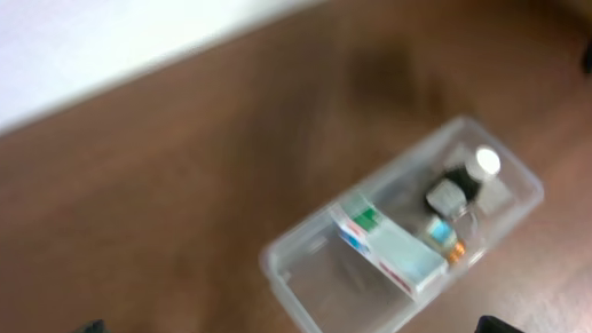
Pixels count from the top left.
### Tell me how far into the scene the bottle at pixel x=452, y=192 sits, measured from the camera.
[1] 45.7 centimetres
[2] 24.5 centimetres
[1] 45.7 centimetres

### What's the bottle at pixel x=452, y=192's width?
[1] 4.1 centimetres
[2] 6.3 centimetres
[1] 4.1 centimetres

